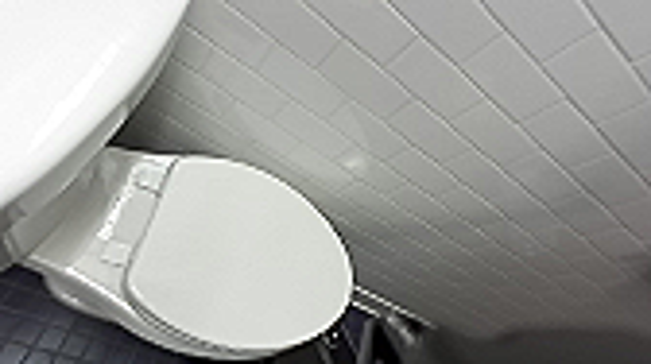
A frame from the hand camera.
Please tell me the depth of the oval lid @ (234, 257) as seen from the camera. Answer: 26.0 in
Please tell me the depth of the point at (439, 273) as seen from the camera. Answer: 41.3 in
Please tell me the depth of the point at (122, 338) as seen from the camera. Answer: 34.9 in
Please tell me the depth of the point at (242, 156) as seen from the camera. Answer: 31.0 in
Please tell me the depth of the point at (211, 160) as seen from the camera. Answer: 28.0 in
Please tell me the depth of the point at (308, 230) as seen from the camera. Answer: 30.8 in
what depth is the point at (540, 145) at Answer: 23.4 in
